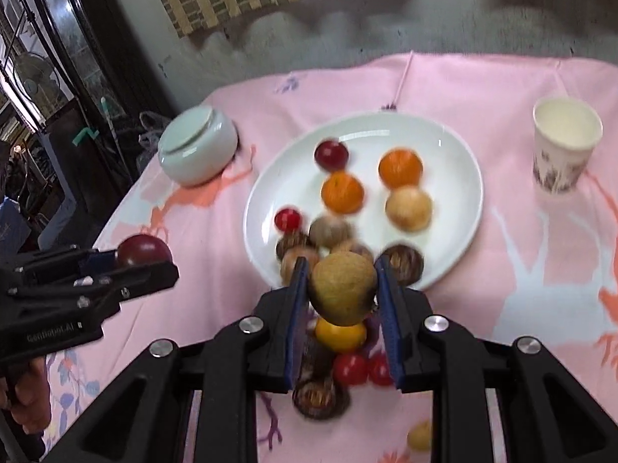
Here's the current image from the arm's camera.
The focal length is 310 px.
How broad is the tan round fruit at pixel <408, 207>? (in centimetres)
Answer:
About 5 cm.
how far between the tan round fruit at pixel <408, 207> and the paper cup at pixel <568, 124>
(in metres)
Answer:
They're about 0.19 m apart.
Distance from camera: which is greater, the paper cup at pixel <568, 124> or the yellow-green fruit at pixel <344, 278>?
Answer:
The paper cup is further.
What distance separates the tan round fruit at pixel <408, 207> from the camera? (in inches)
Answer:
Close to 11 in.
